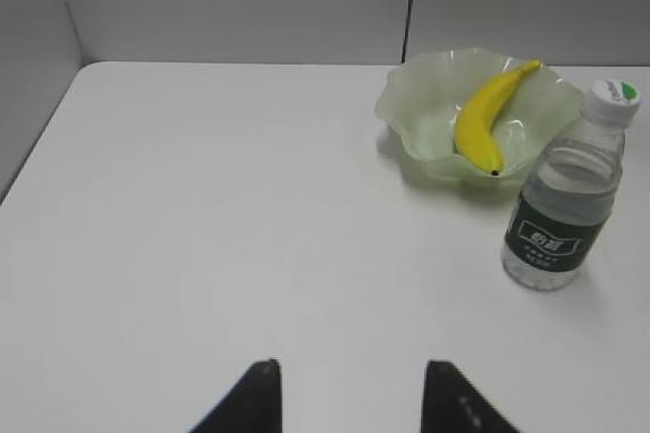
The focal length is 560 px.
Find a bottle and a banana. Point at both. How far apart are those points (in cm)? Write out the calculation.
Bottle: at (560, 214), depth ≈ 39.9 cm
Banana: at (478, 146), depth ≈ 51.4 cm
Gap in the image plane ≈ 7.6 cm
Depth gap = 51.4 - 39.9 = 11.5 cm
Distance = sqrt(gap in the image plane^2 + depth gap^2) = sqrt(7.6^2 + 11.5^2) = 13.8 cm
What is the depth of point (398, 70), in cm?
58.8
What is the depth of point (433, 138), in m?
0.599
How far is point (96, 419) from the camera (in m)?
0.374
